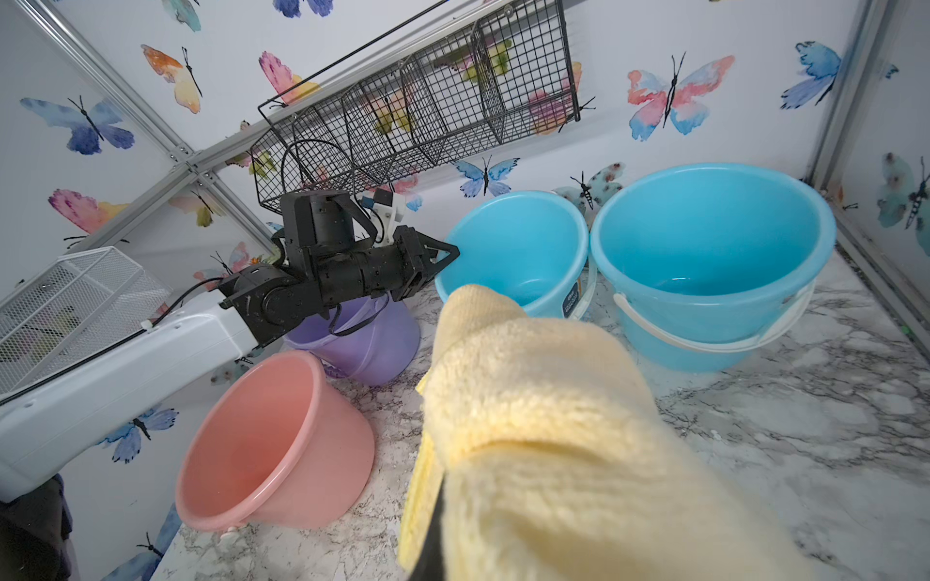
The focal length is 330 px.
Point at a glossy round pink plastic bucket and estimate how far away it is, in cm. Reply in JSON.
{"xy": [282, 468], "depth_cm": 36.0}
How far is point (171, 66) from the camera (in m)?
0.610
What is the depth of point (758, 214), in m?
0.380
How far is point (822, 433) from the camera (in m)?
0.348
